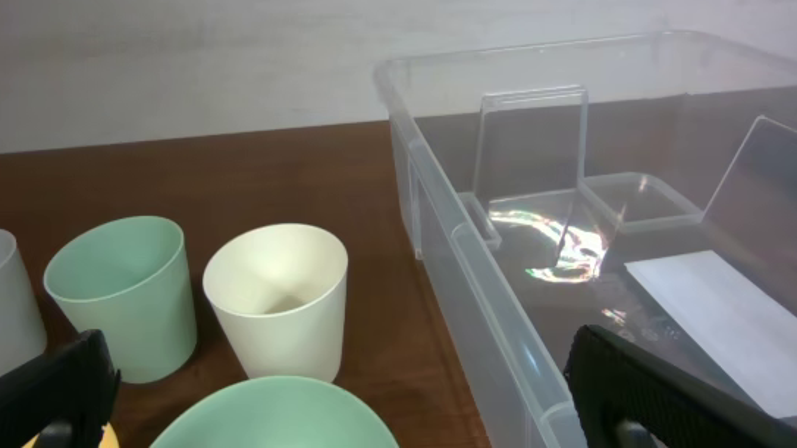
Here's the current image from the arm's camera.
Relative to the gripper, the green cup near (91, 281) is on the left.
The camera sees the green cup near (91, 281) at a depth of 302 mm.
